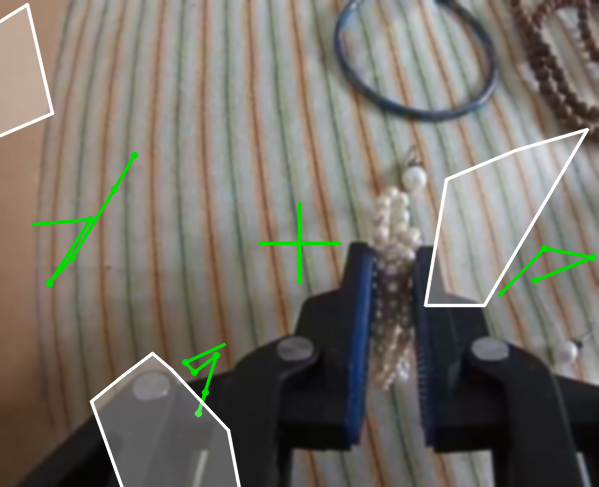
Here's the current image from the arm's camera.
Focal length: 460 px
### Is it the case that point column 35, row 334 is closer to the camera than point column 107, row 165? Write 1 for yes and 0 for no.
1

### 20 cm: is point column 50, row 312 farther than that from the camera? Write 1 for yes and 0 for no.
0

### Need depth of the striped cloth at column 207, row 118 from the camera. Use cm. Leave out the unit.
16.1

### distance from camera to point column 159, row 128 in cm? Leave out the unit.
16.0

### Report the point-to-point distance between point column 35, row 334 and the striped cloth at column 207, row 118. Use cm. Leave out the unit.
9.7

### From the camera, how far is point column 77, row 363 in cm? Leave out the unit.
13.6

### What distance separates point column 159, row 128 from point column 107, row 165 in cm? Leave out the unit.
2.4

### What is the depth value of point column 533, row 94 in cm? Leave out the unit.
16.9

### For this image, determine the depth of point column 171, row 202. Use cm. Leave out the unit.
15.2

